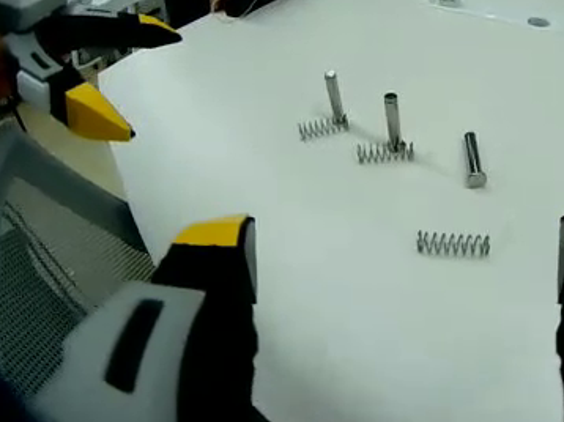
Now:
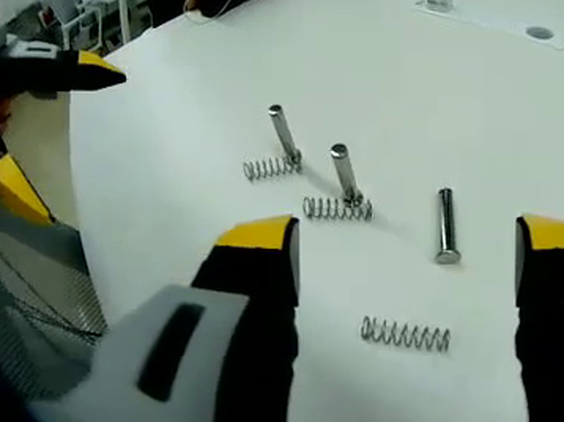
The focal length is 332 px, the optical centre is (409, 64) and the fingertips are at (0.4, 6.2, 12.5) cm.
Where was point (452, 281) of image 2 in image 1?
[483, 201]
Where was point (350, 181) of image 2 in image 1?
[396, 129]
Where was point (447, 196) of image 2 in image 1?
[472, 138]
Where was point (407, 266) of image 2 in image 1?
[444, 192]
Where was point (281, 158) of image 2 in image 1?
[329, 119]
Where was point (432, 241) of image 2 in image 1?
[463, 172]
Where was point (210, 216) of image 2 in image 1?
[270, 169]
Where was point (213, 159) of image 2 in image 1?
[266, 126]
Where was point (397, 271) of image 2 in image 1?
[439, 196]
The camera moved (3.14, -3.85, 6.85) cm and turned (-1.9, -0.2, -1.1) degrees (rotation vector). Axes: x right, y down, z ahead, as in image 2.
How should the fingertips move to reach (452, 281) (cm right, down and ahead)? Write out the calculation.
In image 1: (483, 201)
Lens distortion: too large to triangulate
Estimated depth ≈ 18.1 cm
Right of the camera ≈ 2.8 cm
Down from the camera ≈ 14.1 cm
From the fingertips = (right, down, depth) - fingertips = (2.8, 14.1, 18.1) - (0.4, 6.2, 12.5) = (2.4, 7.9, 5.6) cm
Between the fingers? no
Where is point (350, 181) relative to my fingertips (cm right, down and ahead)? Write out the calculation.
In image 1: (396, 129)
Lens distortion: too large to triangulate
Estimated depth ≈ 22.5 cm
Right of the camera ≈ -4.2 cm
Down from the camera ≈ 8.4 cm
From the fingertips = (right, down, depth) - fingertips = (-4.2, 8.4, 22.5) - (0.4, 6.2, 12.5) = (-4.6, 2.2, 10.0) cm
Between the fingers? no
